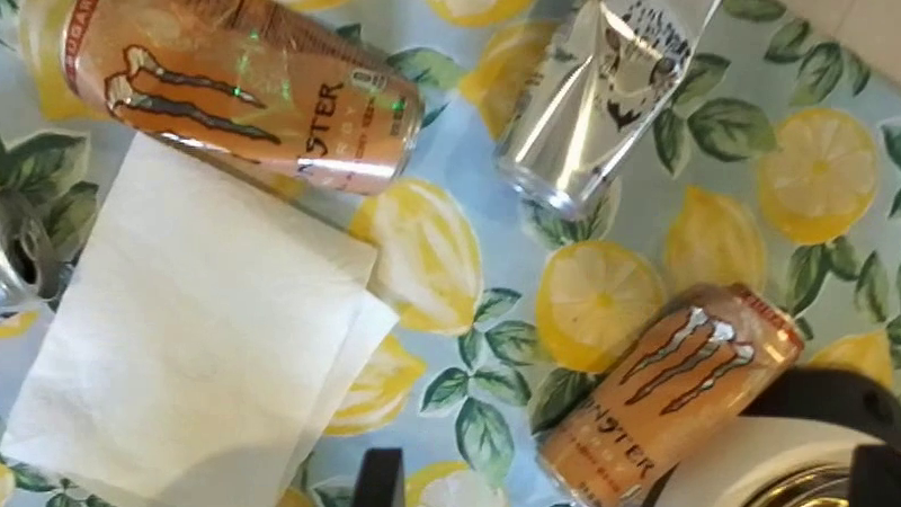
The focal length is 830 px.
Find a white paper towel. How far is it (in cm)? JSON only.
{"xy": [223, 326], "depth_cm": 43.2}
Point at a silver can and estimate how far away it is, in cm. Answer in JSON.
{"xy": [613, 69], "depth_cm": 38.2}
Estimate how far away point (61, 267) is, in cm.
41.0
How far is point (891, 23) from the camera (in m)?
1.189
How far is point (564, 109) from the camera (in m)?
0.386
